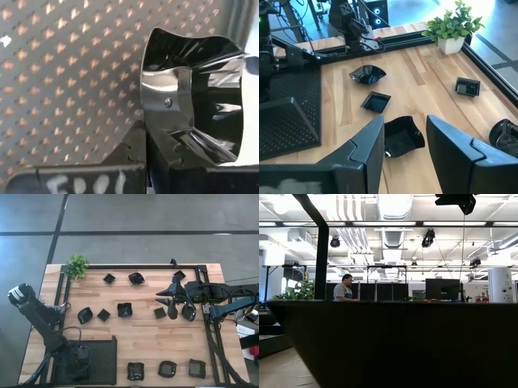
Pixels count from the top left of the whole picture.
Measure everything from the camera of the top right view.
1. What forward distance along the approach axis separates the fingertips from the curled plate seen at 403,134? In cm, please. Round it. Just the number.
28
